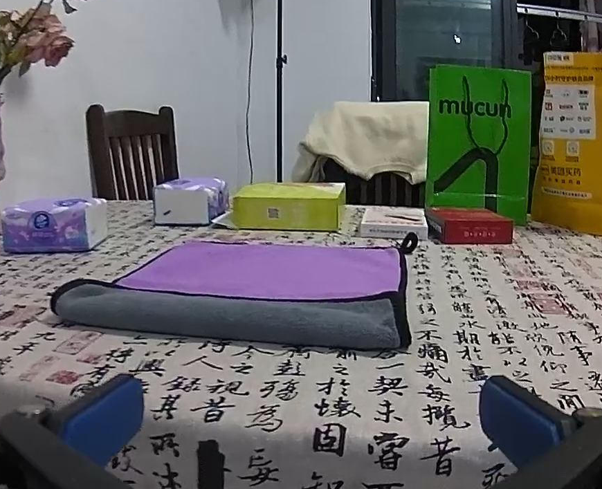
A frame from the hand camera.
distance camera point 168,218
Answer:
81.6 centimetres.
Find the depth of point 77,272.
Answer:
55.4 centimetres.
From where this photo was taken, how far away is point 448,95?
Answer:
80.4 centimetres.
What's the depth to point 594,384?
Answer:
29.1 centimetres.
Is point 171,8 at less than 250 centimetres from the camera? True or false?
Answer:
True.
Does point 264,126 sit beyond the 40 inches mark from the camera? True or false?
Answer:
True.
